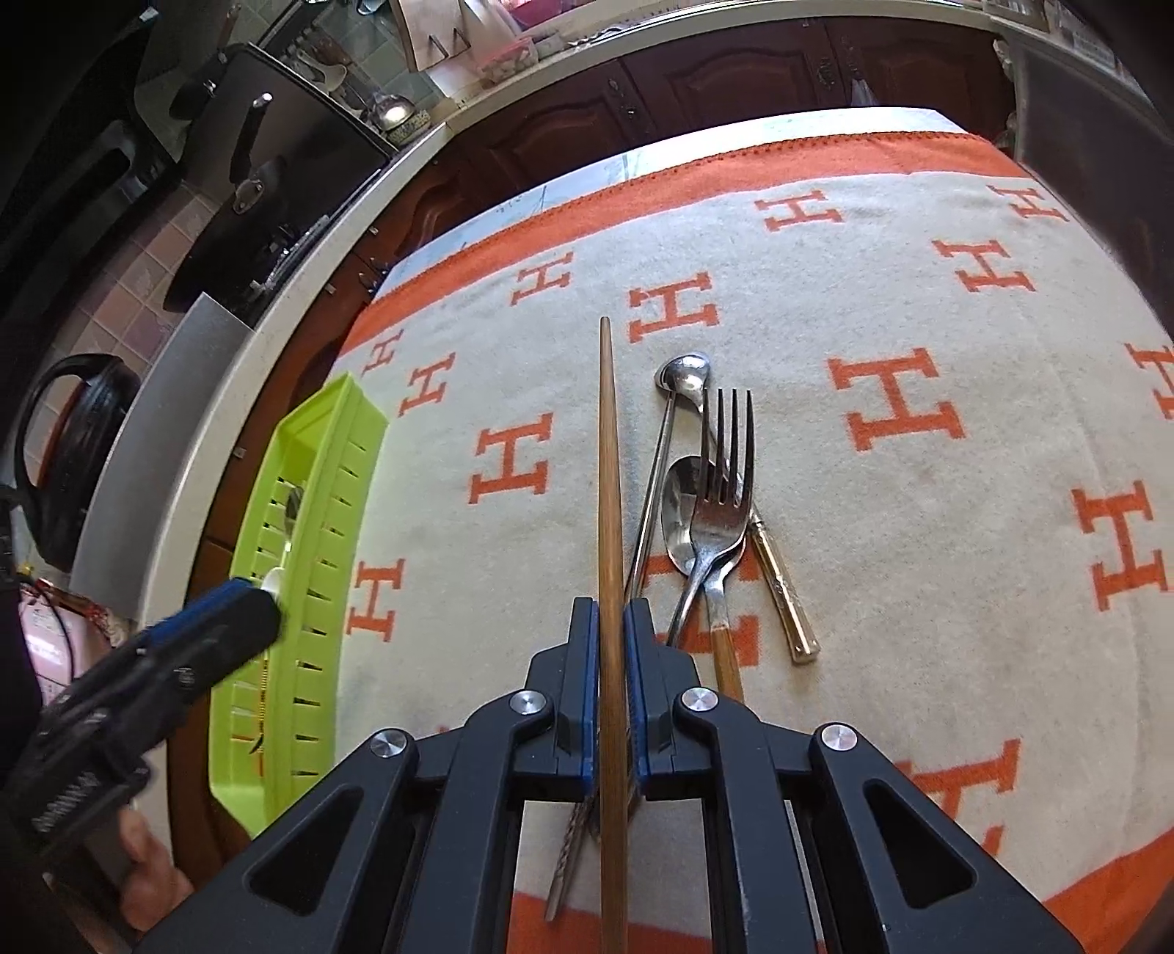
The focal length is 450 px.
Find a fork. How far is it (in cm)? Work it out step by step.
Location: (719, 511)
Opposite edges: (692, 516), (747, 524)
Size in the image = sqrt((747 - 692)^2 + (524 - 516)^2) = 56 px
Actual size ≈ 2.0 cm
Distance = focal length * actual size / size in the image = 450 * 2.0 / 56 = 16.1 cm
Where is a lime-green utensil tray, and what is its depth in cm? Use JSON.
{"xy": [271, 723], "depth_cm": 16.1}
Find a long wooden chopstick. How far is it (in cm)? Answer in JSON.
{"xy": [613, 700], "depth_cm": 10.1}
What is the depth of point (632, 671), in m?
0.093
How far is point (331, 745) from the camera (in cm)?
19.3
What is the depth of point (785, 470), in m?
0.155
